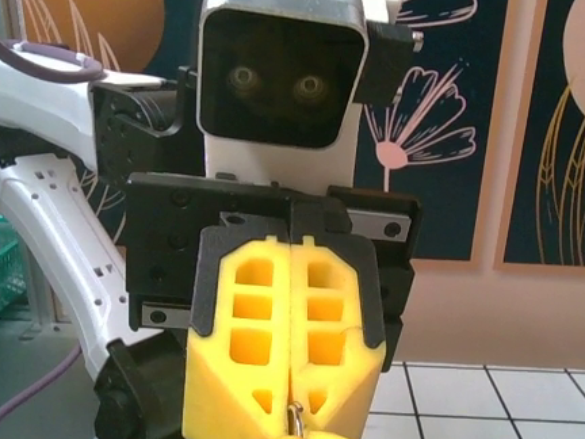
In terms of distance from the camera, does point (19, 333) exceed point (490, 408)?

yes

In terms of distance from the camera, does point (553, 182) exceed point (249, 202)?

yes

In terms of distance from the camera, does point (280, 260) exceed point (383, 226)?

no

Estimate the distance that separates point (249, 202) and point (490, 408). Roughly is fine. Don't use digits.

five hundred nine millimetres

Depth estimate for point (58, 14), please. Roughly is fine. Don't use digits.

six hundred fifty-one millimetres

